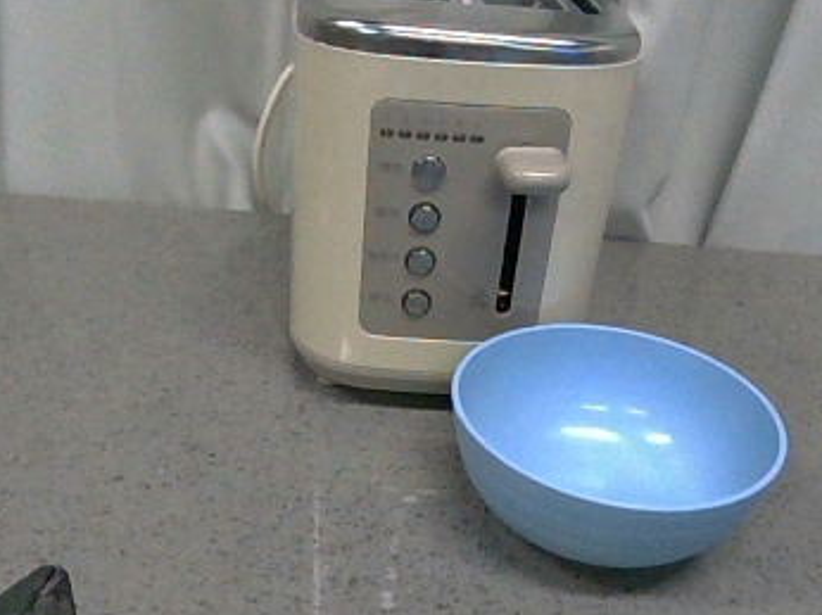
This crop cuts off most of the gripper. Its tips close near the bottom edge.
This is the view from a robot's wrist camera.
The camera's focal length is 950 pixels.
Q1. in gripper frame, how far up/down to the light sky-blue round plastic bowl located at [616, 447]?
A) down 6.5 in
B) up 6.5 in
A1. A) down 6.5 in

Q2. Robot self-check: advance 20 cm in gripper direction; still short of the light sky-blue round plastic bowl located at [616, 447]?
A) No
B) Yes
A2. B) Yes

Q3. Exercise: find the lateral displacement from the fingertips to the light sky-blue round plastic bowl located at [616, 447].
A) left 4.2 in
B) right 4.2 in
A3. B) right 4.2 in

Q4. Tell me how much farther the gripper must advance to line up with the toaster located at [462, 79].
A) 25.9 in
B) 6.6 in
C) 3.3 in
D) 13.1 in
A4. D) 13.1 in

